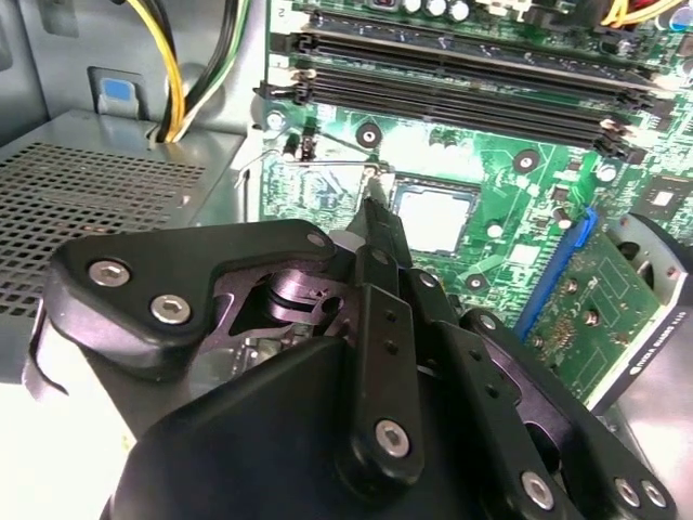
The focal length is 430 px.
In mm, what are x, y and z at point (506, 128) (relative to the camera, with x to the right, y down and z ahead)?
(71, -57, 189)

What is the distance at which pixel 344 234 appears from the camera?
0.464ft

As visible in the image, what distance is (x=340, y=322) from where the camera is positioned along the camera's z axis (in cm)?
10.3

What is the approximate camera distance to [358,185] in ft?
0.704

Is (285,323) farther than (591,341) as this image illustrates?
No

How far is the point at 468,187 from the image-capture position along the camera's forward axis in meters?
0.210

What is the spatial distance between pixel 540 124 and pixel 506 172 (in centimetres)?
2.8

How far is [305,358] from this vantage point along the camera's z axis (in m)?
0.082

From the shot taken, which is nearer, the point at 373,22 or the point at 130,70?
the point at 373,22

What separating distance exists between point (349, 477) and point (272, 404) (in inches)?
0.64

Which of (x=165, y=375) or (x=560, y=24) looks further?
(x=560, y=24)

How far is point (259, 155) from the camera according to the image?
21.8 cm

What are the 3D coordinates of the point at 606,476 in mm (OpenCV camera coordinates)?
(51, 43, 82)

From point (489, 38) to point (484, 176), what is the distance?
0.201 ft

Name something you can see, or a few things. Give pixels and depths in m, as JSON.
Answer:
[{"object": "seated cpu", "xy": [433, 215], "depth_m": 0.215}]

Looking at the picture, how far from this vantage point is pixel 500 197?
21.4 centimetres

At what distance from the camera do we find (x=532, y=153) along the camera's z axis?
0.199 meters

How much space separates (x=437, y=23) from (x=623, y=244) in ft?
0.407
